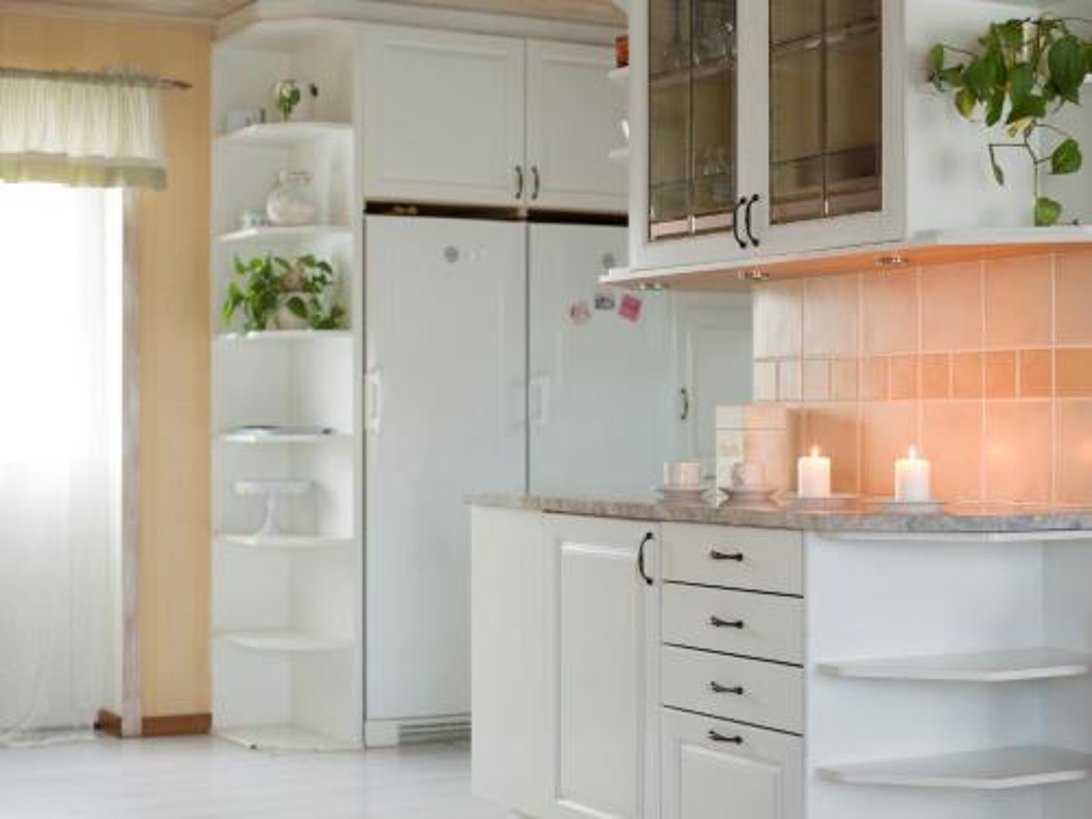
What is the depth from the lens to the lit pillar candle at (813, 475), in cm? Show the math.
Opposite edges: (814, 445), (813, 498)
Physical span parallel to the image plane ≈ 11.4 cm
Span in the image = sqrt((814 - 813)^2 + (498 - 445)^2) = 53 px
Focal length ≈ 1930 px
Depth = focal length * physical span / span in the image = 1930 * 11.4 / 53 = 415.1 cm
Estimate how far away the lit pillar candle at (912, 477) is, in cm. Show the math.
Opposite edges: (911, 445), (912, 503)
Physical span parallel to the image plane ≈ 11.8 cm
Span in the image = sqrt((912 - 911)^2 + (503 - 445)^2) = 58 px
Depth = focal length * physical span / span in the image = 1930 * 11.8 / 58 = 392.7 cm
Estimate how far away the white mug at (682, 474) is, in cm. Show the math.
Opposite edges: (663, 476), (702, 476)
Physical span parallel to the image plane ≈ 8.9 cm
Span in the image = 702 - 663 = 39 px
Depth = focal length * physical span / span in the image = 1930 * 8.9 / 39 = 440.4 cm
